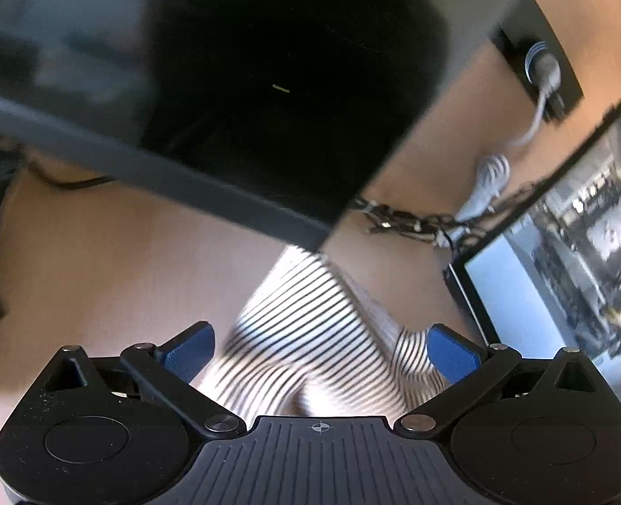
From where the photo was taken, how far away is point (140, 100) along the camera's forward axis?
115mm

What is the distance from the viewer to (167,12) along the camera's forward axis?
3.64 inches

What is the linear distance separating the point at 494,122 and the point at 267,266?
35.8 centimetres

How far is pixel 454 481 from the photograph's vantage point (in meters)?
0.043

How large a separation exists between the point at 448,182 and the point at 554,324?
0.835ft

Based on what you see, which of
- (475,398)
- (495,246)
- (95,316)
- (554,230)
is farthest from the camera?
(495,246)

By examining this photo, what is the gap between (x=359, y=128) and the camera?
14.1cm

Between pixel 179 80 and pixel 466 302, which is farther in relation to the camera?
pixel 466 302

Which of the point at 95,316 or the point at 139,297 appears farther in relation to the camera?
the point at 139,297

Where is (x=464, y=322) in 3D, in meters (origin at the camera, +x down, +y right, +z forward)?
(0.103, 0.223, 0.439)

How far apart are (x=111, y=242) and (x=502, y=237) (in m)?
0.477

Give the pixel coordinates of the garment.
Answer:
[319, 335]

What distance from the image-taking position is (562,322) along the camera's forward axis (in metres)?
0.316

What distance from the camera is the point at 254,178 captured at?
149 mm

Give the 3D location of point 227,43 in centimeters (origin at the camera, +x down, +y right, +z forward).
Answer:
(-8.0, -3.3, 10.7)

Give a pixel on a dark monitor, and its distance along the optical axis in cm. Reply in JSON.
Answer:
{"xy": [273, 84], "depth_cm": 12.2}

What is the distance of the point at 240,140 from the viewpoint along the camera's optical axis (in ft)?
0.444

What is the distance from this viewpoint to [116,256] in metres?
0.199

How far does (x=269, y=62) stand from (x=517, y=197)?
50.0 centimetres
